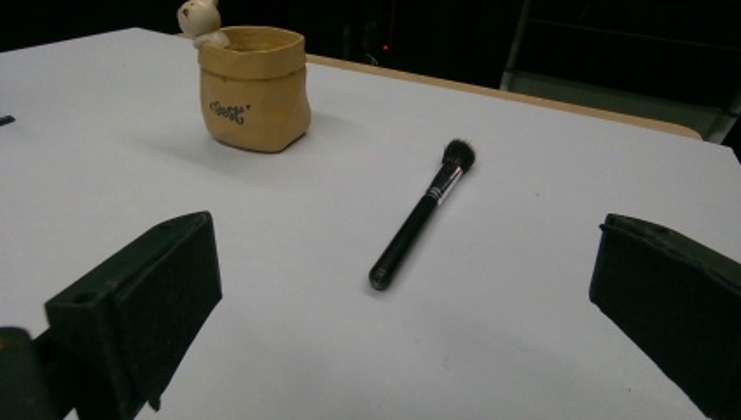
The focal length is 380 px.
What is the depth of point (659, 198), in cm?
25.8
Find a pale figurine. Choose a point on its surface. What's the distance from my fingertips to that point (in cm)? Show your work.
Where the fingertips would meet: pixel (400, 231), depth: about 11.2 cm
Pale figurine: pixel (200, 18), depth: about 25.0 cm
Ahead = object depth - fingertip depth = 25.0 - 11.2 = 13.8 cm
Right of the fingertips: about -12.2 cm
Down from the fingertips: about -13.3 cm
Straight-line distance = sqrt(ahead^2 + right^2 + down^2) = sqrt(13.8^2 + (-12.2)^2 + (-13.3)^2) = 22.7 cm
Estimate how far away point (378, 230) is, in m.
0.223
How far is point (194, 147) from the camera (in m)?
0.300
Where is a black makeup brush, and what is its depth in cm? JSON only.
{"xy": [458, 156], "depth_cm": 26.7}
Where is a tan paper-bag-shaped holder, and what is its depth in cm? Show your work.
Location: (256, 109)
Opposite edges: (201, 91), (304, 87)
Span in pixels = sqrt((304 - 201)^2 + (91 - 87)^2) = 103 px
Actual span: about 7.6 cm
Depth = focal length * actual span / span in pixels = 380 * 7.6 / 103 = 28.0 cm
